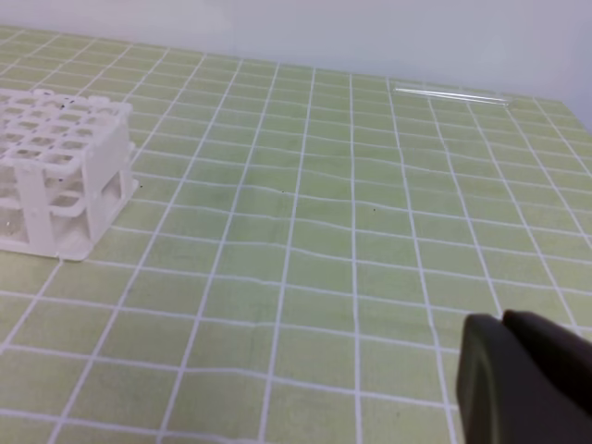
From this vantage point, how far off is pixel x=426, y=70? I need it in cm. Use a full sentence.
The z-distance from the camera to pixel x=426, y=70 is 74.4 cm.
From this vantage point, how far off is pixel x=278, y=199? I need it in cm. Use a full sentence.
The z-distance from the camera to pixel x=278, y=199 is 45.8 cm.
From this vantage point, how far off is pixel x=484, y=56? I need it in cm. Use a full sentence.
The z-distance from the camera to pixel x=484, y=56 is 72.9 cm.
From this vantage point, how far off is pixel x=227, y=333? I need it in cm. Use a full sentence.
The z-distance from the camera to pixel x=227, y=333 is 32.6 cm.
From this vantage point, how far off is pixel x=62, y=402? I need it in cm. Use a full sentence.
The z-distance from the camera to pixel x=62, y=402 is 27.6 cm.
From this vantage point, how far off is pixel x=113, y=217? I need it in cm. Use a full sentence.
The z-distance from the camera to pixel x=113, y=217 is 40.5 cm.
